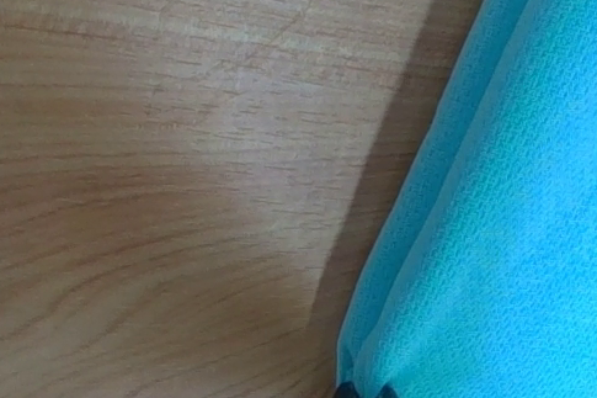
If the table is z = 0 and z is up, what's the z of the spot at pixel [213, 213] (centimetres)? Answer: 0.0
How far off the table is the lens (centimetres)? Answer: 11.1
